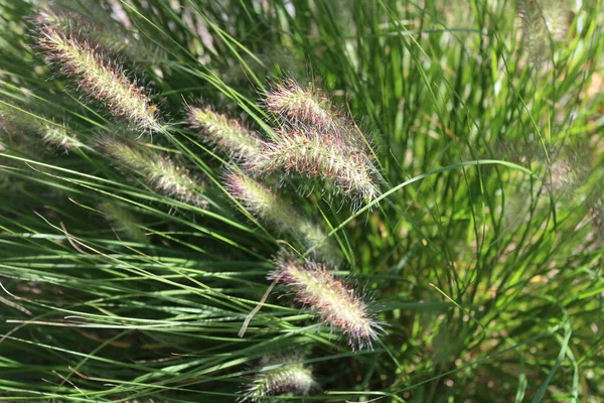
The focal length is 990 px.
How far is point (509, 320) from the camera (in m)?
0.81
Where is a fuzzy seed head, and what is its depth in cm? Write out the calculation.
Pixel: (320, 164)
Edge pixels: (263, 148), (376, 180)
Apparent size = √((376 − 263)² + (180 − 148)²) = 117 px
Physical size ≈ 7.4 cm
Distance from the camera = focal length × physical size / apparent size = 990 × 7.4 / 117 = 62.6 cm
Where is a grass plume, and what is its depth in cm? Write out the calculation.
Pixel: (99, 79)
Edge pixels: (38, 29), (160, 128)
Apparent size = √((160 − 38)² + (128 − 29)²) = 157 px
Physical size ≈ 10.1 cm
Distance from the camera = focal length × physical size / apparent size = 990 × 10.1 / 157 = 63.7 cm
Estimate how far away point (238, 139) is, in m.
0.66
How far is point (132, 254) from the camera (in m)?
0.76
